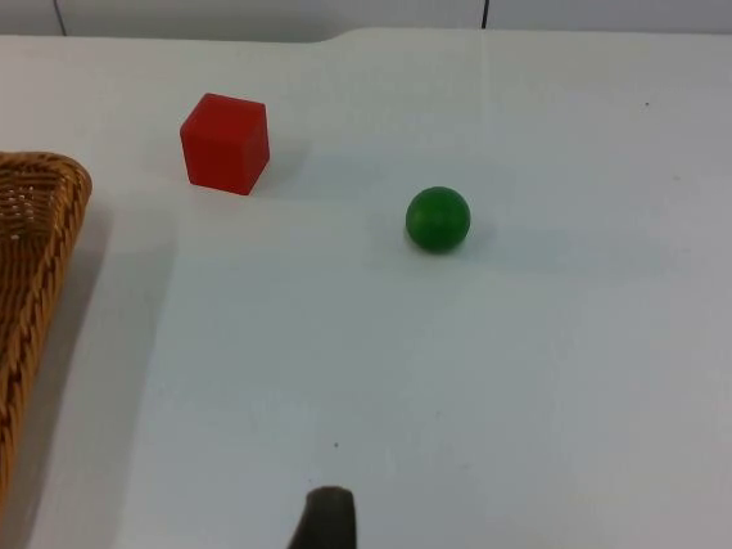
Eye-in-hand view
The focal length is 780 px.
[request] Depth to the green ball, please. (in centimeters) Leave out the unit.
[reply] 51.3
[request] Width across the green ball, please. (in centimeters) Leave out the unit.
[reply] 4.2
[request] Estimate the distance that separates the red cube near [224, 144] and the green ball near [439, 220]. (in centimeters) Leave out the unit.
[reply] 16.1
